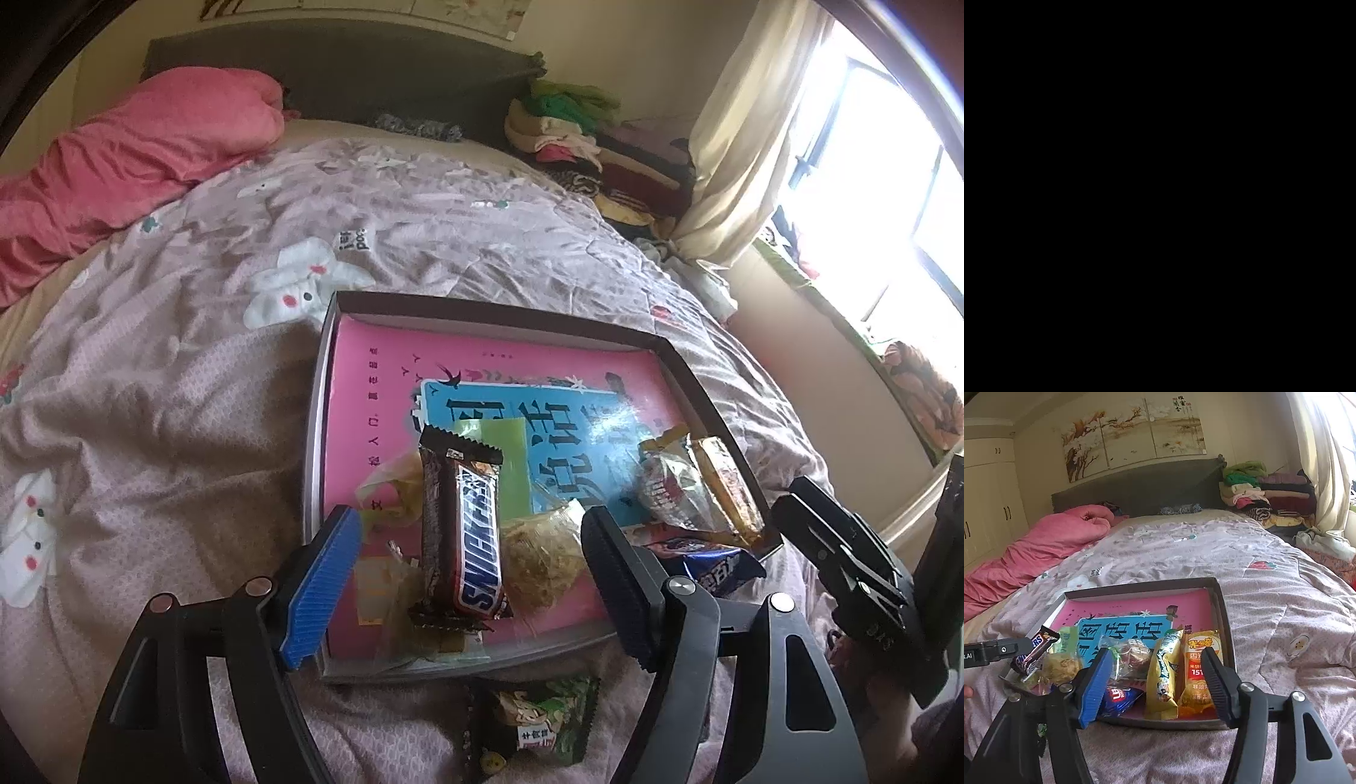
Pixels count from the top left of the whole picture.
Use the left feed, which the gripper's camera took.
Input: Checking: how far is the box lid located at <457, 305> from the quilt located at <181, 422>?
Output: about 200 millimetres
Input: The quilt located at <181, 422> and the box lid located at <457, 305>: how much farther off is the second one?
Output: about 119 millimetres
Input: whether the point at <539, 503> is farther from the viewer than the point at <498, 111>
Write 1 for yes and 0 for no.
Output: 0
Input: Quick one: the point at <284, 422> nearer the lens than the point at <455, 526>? Write 1 for yes and 0 for no.
Output: 0
